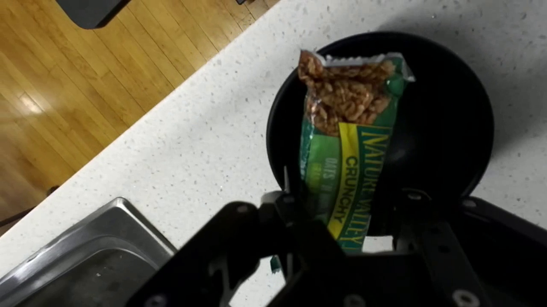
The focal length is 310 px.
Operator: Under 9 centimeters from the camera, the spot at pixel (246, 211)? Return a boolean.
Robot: False
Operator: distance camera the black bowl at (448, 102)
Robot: ~17.5 centimeters
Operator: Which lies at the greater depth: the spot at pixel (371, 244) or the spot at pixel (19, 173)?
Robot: The spot at pixel (19, 173)
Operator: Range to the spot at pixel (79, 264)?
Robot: ~36.2 centimeters
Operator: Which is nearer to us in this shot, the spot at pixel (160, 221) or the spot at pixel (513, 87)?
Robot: The spot at pixel (513, 87)
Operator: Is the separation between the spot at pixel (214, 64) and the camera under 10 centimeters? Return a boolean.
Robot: False
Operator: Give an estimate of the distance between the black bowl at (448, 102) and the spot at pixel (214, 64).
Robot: ~16.1 centimeters
